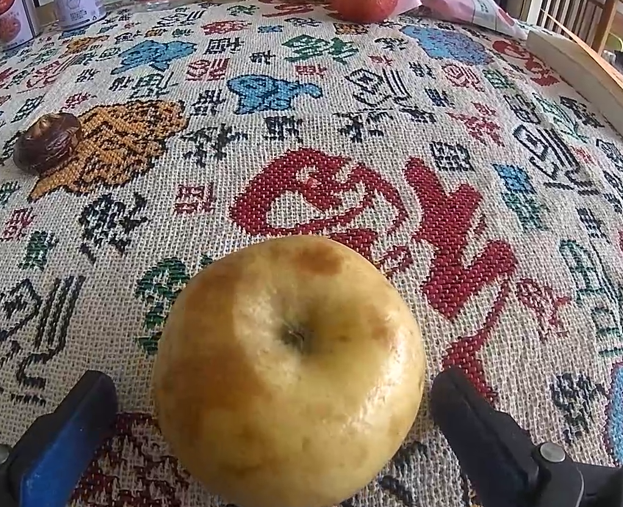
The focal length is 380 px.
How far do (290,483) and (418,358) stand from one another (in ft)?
0.121

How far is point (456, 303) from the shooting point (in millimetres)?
132

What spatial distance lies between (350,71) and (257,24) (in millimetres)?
137

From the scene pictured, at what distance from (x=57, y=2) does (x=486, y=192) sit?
0.500m

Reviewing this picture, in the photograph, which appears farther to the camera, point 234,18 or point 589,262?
point 234,18

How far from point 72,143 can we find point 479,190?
21.6 cm

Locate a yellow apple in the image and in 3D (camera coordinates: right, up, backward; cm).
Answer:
(288, 375), at (-0.4, -2.1, -6.3)

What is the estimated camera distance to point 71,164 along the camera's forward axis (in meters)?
0.171

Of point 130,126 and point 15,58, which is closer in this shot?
point 130,126

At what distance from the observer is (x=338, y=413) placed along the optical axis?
0.201 feet

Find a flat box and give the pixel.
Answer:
(606,96)

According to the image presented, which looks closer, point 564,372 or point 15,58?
point 564,372

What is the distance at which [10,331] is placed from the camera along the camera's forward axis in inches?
4.35

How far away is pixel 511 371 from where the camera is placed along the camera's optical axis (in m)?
0.116

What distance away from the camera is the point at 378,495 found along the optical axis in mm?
91

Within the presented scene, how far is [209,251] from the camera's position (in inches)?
5.49

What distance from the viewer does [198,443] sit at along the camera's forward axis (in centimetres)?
5.9

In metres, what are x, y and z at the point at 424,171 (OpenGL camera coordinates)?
(0.057, 0.041, -0.179)

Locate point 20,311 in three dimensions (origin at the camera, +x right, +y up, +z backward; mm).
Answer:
(-116, -23, -116)
